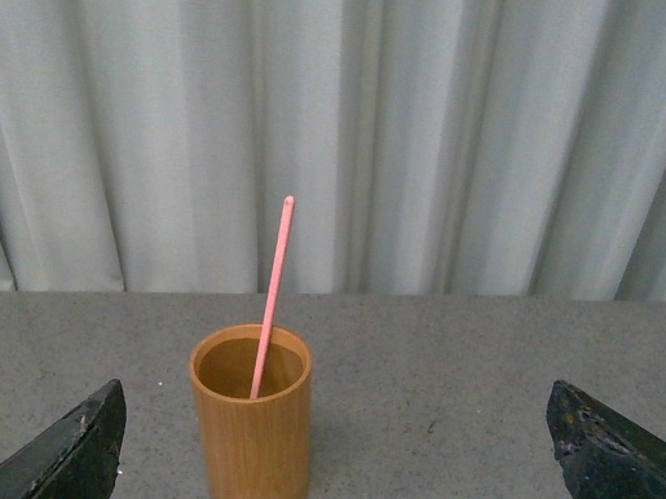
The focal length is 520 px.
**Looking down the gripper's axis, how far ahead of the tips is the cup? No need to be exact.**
16 centimeters

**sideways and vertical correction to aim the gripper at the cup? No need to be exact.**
3 centimeters left, 19 centimeters down

